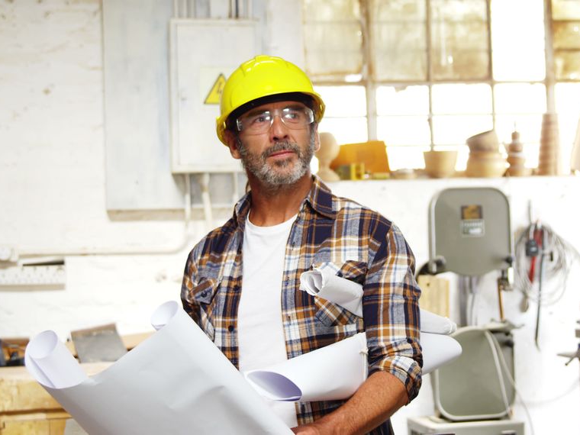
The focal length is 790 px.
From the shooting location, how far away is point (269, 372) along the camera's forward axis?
1.31m

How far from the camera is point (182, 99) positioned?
3.91 m

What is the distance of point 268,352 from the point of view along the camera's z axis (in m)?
1.62

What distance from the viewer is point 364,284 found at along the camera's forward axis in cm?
155

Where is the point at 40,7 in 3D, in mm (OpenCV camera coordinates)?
(-1237, -1046, 3979)

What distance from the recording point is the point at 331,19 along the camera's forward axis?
14.1ft

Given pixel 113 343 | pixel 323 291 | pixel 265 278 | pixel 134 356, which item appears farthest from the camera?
pixel 113 343

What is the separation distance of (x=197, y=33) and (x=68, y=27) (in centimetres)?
65

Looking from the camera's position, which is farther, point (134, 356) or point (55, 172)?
point (55, 172)

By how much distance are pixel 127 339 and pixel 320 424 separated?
2.58m

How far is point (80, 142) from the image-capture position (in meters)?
3.98

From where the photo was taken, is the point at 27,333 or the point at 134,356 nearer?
the point at 134,356

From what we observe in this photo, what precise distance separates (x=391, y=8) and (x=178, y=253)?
1768 millimetres

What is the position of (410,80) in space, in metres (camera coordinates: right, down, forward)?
(0.66, -0.76, 4.30)

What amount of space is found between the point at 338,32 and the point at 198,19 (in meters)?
0.80

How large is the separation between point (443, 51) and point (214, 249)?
111 inches

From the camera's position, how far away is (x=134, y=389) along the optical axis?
3.85 ft

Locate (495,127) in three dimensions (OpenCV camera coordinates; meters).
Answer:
(1.15, -0.51, 4.35)

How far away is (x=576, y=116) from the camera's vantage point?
14.4ft

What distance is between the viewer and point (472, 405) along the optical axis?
3.80 m

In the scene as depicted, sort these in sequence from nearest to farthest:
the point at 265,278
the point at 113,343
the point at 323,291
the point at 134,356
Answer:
the point at 134,356, the point at 323,291, the point at 265,278, the point at 113,343

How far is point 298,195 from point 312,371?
1.79 ft
